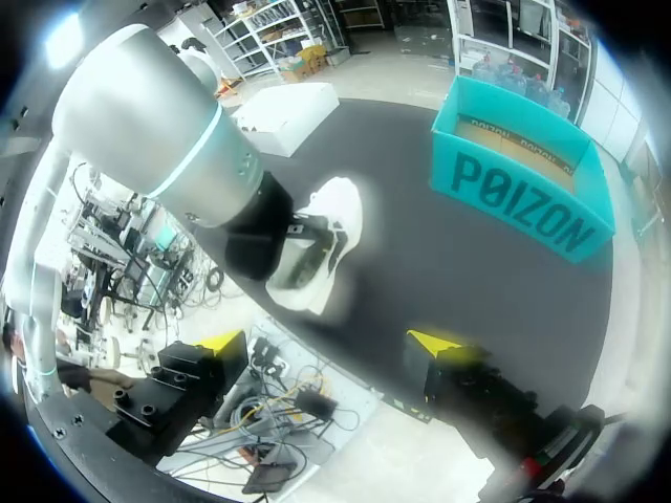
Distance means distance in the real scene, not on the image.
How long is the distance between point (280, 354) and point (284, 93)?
118.3cm

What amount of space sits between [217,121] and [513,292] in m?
0.482

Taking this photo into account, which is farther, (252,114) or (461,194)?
(252,114)

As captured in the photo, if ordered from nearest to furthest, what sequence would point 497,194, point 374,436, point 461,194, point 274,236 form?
point 274,236 < point 497,194 < point 461,194 < point 374,436

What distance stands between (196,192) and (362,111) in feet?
2.116

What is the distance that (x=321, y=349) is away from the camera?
0.383 meters

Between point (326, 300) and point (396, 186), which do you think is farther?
point (396, 186)

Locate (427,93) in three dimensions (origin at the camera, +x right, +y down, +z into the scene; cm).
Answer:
(102.6, -166.1, 167.5)

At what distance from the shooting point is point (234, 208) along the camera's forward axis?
174mm

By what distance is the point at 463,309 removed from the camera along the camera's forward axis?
0.324 m

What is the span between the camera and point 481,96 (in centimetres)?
34.0

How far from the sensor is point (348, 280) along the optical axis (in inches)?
16.34

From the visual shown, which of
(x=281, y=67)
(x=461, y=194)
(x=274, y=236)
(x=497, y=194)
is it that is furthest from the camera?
(x=281, y=67)

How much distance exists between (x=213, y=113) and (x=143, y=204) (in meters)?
3.991

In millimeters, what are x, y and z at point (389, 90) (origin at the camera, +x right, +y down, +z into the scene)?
(662, -1764, 1844)

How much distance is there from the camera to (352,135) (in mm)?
559

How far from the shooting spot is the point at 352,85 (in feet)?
6.817

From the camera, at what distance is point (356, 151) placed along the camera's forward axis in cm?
53.0

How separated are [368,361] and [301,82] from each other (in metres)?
3.487

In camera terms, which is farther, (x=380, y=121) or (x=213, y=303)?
(x=213, y=303)

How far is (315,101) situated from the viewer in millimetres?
563

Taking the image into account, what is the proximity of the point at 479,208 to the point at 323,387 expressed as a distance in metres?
0.991

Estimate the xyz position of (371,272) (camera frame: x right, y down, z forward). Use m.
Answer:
(0.081, 0.035, 0.405)
